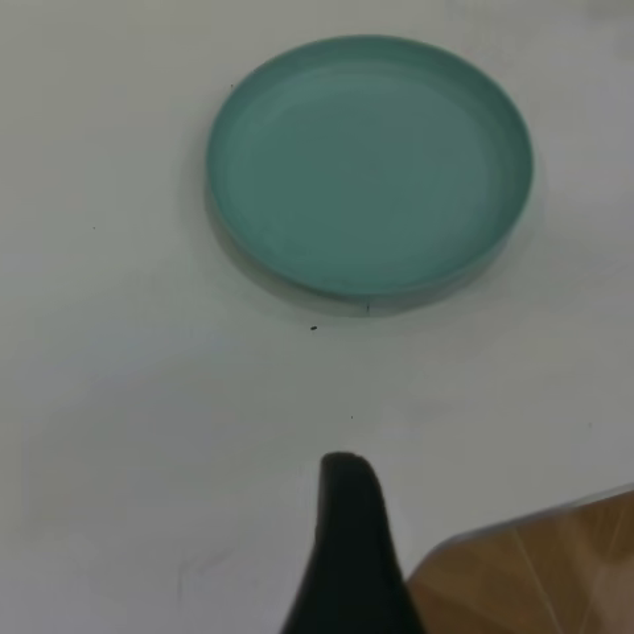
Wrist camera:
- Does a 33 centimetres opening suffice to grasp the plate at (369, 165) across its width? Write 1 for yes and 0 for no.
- 1
